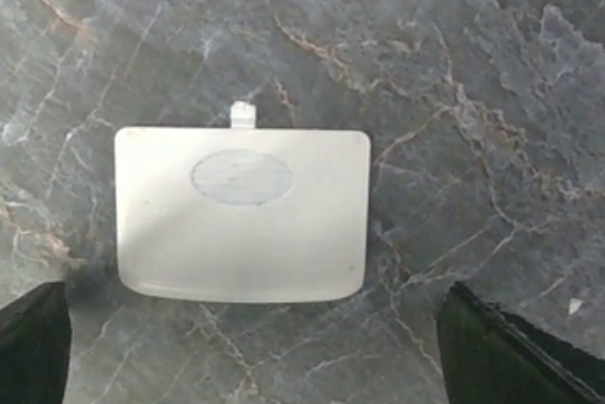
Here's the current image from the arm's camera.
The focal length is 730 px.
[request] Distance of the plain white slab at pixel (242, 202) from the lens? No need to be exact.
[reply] 6 inches
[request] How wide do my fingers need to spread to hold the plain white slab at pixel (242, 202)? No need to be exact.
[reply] 2 inches
